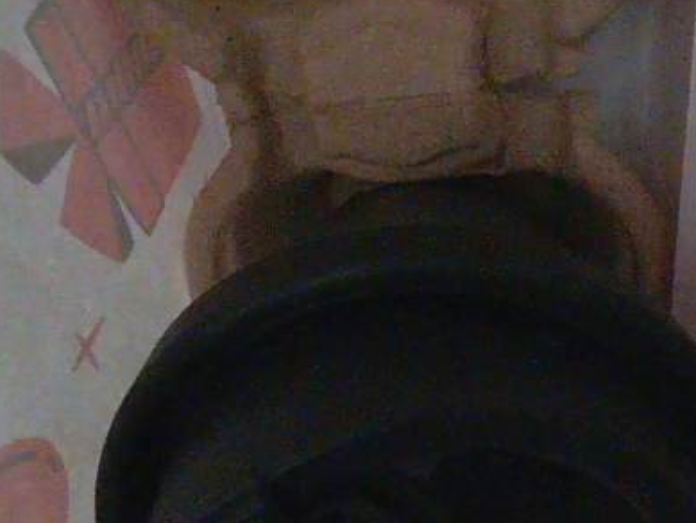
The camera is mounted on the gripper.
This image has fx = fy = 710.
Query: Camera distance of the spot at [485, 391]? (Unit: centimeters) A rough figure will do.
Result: 7 cm
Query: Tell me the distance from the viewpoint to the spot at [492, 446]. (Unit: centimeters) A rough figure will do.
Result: 7 cm
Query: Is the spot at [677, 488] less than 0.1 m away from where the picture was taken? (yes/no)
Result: yes
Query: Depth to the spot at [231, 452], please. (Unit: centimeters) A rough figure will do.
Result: 7 cm
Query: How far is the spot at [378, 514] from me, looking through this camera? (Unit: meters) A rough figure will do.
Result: 0.07 m
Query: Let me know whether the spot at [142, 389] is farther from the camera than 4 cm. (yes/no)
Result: yes
